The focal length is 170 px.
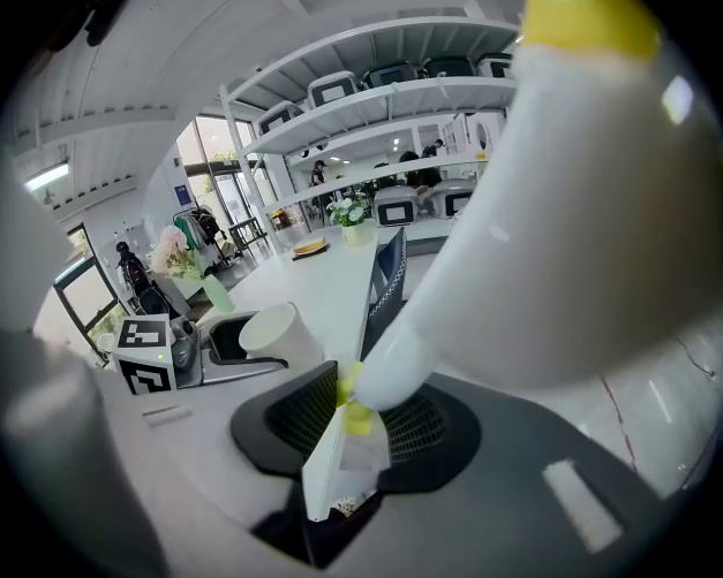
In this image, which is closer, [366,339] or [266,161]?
[366,339]

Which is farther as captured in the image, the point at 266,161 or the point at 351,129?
the point at 266,161

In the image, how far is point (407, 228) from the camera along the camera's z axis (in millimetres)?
1049

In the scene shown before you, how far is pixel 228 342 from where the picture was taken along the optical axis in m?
0.214

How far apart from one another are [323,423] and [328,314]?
0.261 metres

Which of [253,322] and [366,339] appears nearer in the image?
[253,322]

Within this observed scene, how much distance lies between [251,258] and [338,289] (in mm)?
3611

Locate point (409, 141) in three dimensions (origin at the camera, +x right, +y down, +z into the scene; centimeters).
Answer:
(157.2, -479.2, 441.5)

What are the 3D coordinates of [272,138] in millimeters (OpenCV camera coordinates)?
(-523, -876, 743)

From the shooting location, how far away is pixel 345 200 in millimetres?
536

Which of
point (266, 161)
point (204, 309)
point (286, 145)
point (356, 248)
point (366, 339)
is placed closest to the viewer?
point (366, 339)

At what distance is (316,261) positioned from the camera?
615mm

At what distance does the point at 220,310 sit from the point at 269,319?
0.395 meters

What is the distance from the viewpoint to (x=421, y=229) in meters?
0.977

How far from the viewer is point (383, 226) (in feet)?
3.788

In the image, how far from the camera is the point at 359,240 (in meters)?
0.624

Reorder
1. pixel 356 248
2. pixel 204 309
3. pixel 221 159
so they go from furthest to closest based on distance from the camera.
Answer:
1. pixel 221 159
2. pixel 204 309
3. pixel 356 248

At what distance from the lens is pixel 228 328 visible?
0.697 ft

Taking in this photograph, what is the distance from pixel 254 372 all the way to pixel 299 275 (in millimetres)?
428

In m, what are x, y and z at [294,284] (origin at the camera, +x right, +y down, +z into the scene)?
(-0.201, -0.011, 0.499)

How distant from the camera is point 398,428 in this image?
79mm

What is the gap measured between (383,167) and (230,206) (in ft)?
17.120

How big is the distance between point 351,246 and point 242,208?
5605mm
